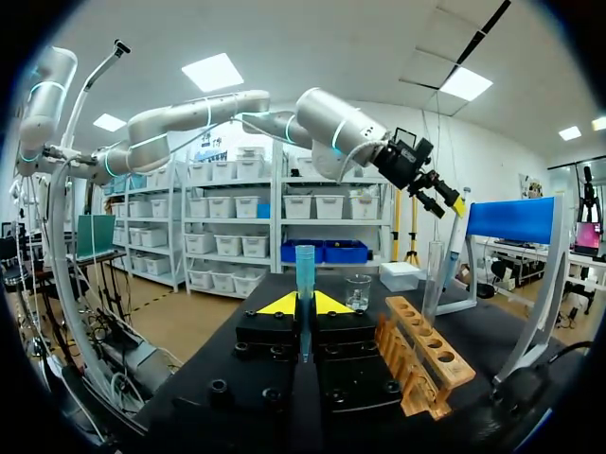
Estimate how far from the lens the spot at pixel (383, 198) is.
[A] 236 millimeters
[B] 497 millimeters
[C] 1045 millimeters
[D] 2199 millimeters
[D]
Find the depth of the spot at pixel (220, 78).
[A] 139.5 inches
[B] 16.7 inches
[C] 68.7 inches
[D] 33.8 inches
[C]
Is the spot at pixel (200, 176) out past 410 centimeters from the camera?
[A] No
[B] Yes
[A]
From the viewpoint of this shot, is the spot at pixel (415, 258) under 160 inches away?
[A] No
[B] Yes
[B]
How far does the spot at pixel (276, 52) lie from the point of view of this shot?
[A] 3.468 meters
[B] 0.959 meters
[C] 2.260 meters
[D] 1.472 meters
[D]
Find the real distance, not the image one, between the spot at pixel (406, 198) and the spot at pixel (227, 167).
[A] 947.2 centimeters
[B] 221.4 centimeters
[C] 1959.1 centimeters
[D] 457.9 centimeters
[B]
